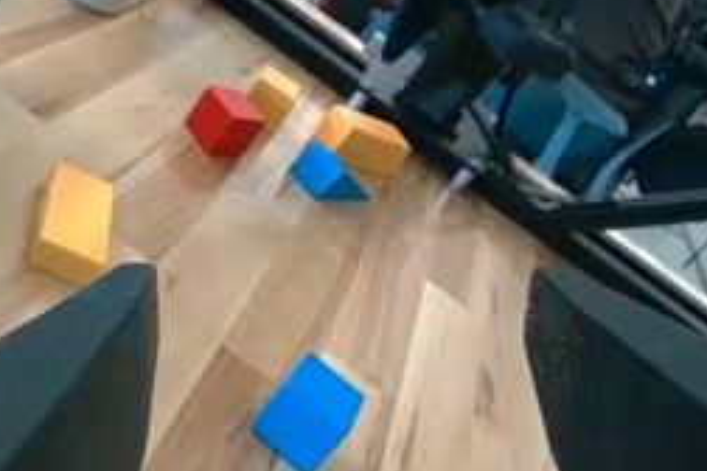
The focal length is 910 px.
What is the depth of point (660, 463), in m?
0.078
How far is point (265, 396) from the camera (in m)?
0.386
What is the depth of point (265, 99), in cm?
60.4
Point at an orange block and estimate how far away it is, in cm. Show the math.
Location: (74, 231)
Edges: (36, 215), (110, 233)
Size in pixels = sqrt((110 - 36)^2 + (233 - 215)^2) = 76 px
Physical size ≈ 3.2 cm
Distance = focal length * physical size / size in pixels = 910 * 3.2 / 76 = 38.3 cm
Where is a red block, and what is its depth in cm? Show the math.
Location: (223, 121)
Edges: (199, 97), (249, 146)
Size in pixels = sqrt((249 - 199)^2 + (146 - 97)^2) = 70 px
Physical size ≈ 4.2 cm
Distance = focal length * physical size / size in pixels = 910 * 4.2 / 70 = 54.6 cm
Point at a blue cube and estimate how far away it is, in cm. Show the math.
Location: (304, 421)
Edges: (278, 455), (341, 376)
Size in pixels = sqrt((341 - 278)^2 + (455 - 376)^2) = 101 px
Physical size ≈ 4.0 cm
Distance = focal length * physical size / size in pixels = 910 * 4.0 / 101 = 36.0 cm
